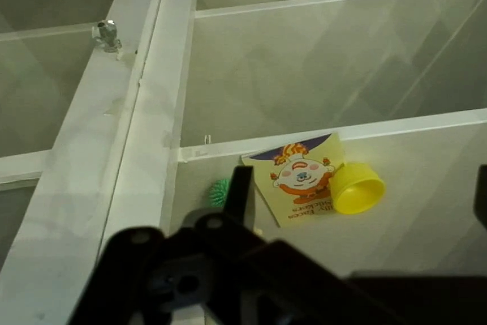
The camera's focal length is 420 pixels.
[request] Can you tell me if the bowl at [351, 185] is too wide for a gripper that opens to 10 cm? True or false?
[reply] false
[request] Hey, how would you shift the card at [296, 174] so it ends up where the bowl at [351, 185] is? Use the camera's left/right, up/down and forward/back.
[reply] 5.6 cm to the right / 0.7 cm down / 3.3 cm back
